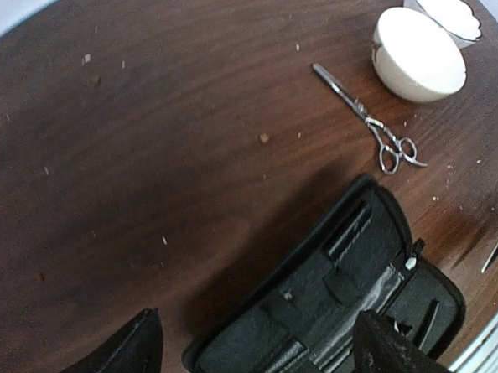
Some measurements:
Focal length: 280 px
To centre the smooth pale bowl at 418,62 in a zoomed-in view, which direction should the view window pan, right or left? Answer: right
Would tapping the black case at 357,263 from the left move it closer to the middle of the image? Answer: no
